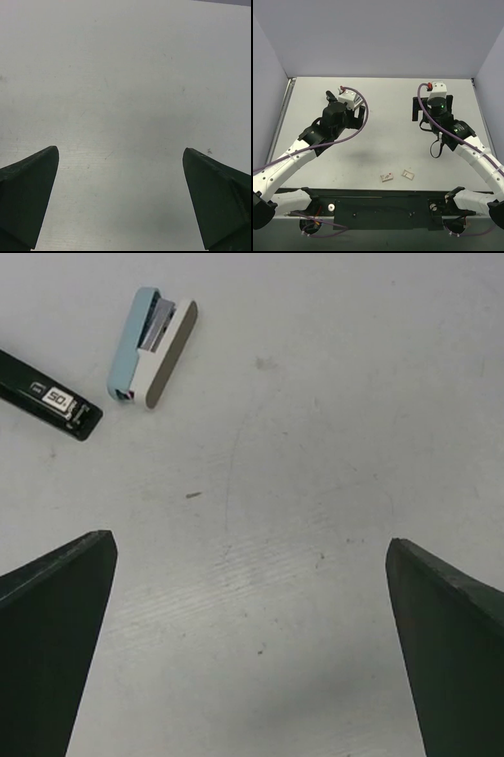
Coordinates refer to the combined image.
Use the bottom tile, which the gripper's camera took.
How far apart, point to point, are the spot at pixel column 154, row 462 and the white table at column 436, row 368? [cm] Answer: 25.0 centimeters
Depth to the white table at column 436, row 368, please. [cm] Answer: 42.2 centimeters
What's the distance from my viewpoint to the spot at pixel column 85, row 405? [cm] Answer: 40.4 centimeters
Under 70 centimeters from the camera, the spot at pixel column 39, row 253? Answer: yep
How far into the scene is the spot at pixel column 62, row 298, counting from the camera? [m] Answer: 0.459 meters
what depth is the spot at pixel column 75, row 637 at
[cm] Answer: 12.4 centimeters
